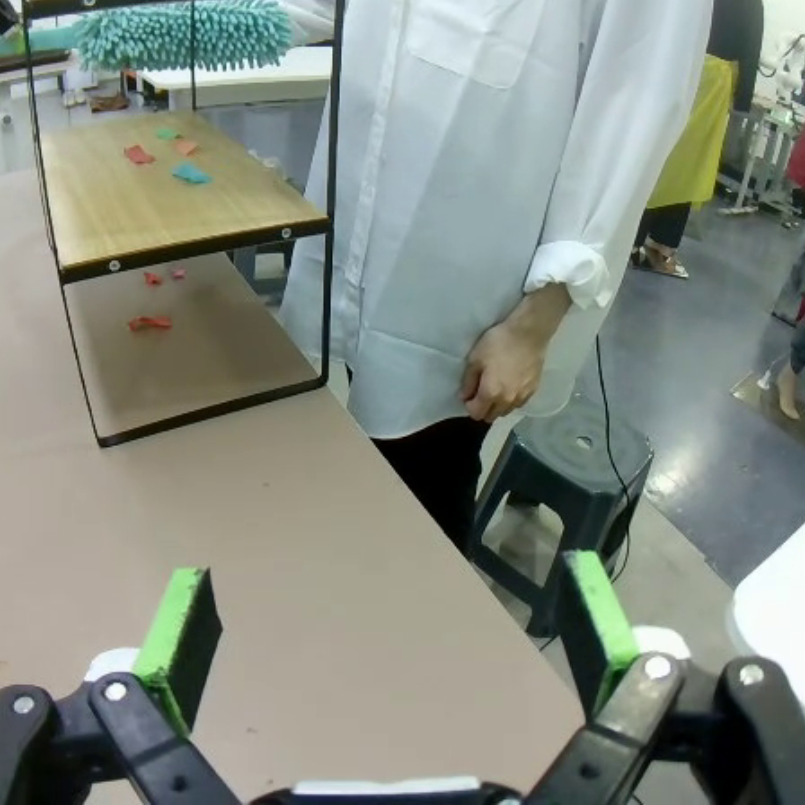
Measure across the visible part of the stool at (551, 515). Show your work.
Physical size ≈ 44.4 cm
Edge pixels: (513, 593), (603, 413)
Size in pixels = √((603 − 513)² + (593 − 413)²) = 201 px
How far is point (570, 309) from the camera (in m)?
0.672
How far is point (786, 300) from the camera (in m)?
2.720
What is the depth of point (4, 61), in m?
1.882
